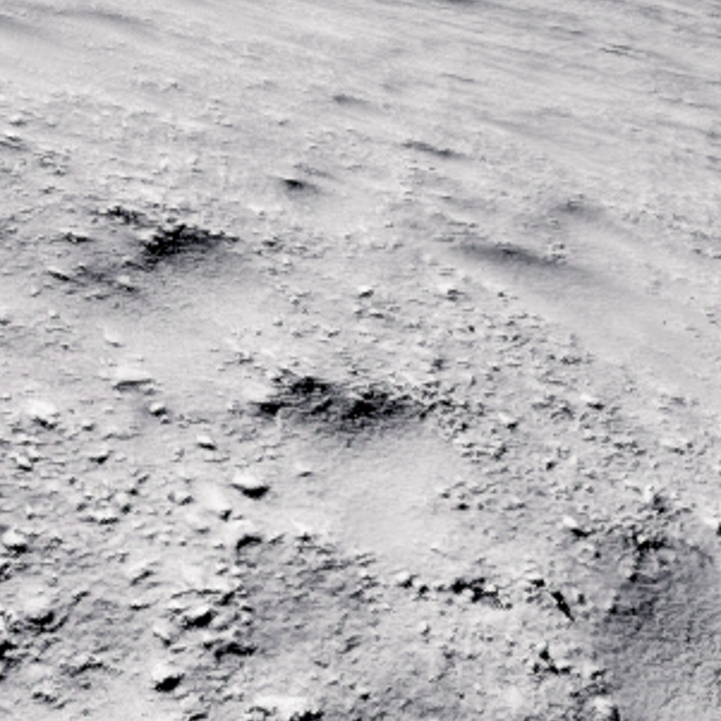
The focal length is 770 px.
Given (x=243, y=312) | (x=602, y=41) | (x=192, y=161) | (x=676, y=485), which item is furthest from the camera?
(x=602, y=41)

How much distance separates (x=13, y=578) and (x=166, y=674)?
0.42m

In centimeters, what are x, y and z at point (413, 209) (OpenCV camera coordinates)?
(29, -95, 490)

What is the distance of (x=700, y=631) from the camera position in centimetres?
273

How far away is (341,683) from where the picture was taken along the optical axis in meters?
1.93

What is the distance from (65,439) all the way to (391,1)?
1553 centimetres

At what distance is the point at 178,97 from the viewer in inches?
197

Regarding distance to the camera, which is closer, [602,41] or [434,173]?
[434,173]

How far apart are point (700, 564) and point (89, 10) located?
19.4 feet

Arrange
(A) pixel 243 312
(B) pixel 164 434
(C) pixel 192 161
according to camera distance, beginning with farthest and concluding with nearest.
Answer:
(C) pixel 192 161 → (A) pixel 243 312 → (B) pixel 164 434

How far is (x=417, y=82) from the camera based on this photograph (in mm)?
8957

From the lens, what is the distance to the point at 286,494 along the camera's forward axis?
236cm

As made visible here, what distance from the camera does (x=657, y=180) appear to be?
852 centimetres

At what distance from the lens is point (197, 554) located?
2017 mm

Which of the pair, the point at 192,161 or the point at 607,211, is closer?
the point at 192,161

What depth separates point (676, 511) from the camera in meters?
3.27

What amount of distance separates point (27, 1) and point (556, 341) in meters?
4.73

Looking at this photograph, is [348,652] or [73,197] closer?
[348,652]

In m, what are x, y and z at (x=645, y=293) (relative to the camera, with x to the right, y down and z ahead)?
(1.70, -0.44, 5.27)

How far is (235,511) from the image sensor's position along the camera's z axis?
2204 mm

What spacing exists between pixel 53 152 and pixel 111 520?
2204mm

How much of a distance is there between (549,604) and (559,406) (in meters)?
1.22

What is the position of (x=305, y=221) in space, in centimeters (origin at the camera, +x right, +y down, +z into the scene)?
(-32, -75, 407)
